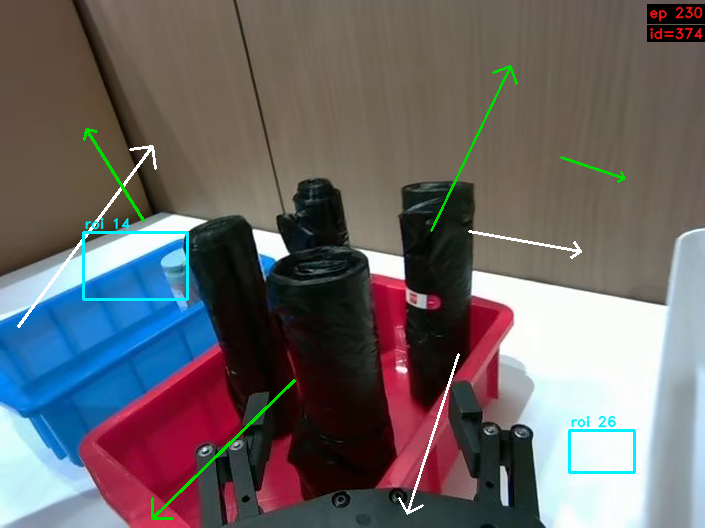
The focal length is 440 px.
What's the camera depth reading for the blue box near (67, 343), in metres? 0.437 m
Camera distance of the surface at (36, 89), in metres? 0.693 m
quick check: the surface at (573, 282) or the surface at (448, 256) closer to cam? The surface at (448, 256)
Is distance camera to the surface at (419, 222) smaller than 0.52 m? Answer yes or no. Yes
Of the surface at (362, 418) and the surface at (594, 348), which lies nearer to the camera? The surface at (362, 418)
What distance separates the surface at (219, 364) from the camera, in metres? 0.312 m
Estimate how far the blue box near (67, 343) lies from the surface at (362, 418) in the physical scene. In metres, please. 0.361 m
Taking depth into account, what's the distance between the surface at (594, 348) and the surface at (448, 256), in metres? 0.182 m
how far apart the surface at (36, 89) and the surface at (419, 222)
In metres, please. 0.742 m
